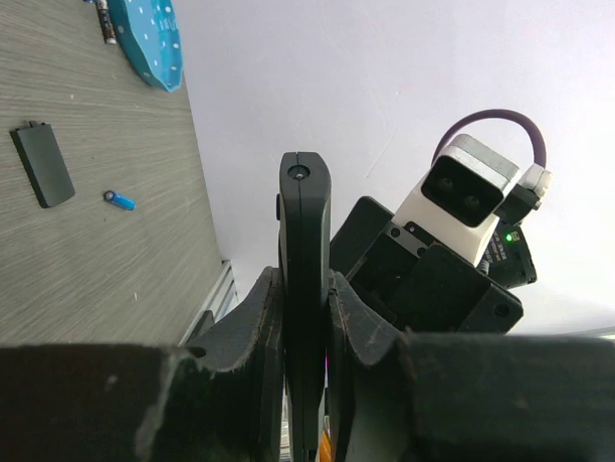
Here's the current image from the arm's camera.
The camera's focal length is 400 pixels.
How far is the surface at (x=488, y=222) from me, looking through this camera? Report lengths in centimeters. Roughly is fine.
Answer:
about 23 cm
What depth does the camera see the surface at (x=140, y=262) at? Report lengths in centimeters. Roughly is fine.
Answer:
about 42 cm
At what distance from the camera does the surface at (x=0, y=239) appear? Report lengths in centimeters. Roughly is fine.
Answer:
about 24 cm
